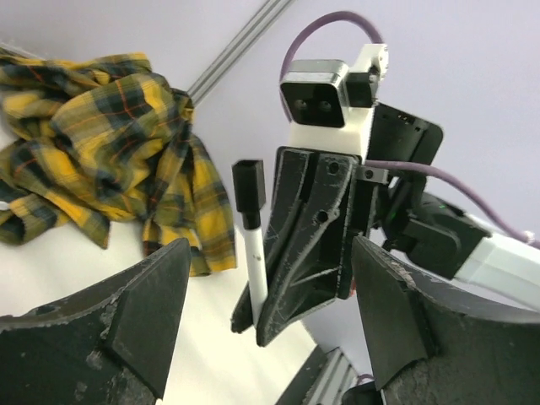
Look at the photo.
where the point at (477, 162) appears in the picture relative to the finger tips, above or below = above
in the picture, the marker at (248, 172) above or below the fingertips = above
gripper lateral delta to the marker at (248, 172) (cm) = 0.9 left
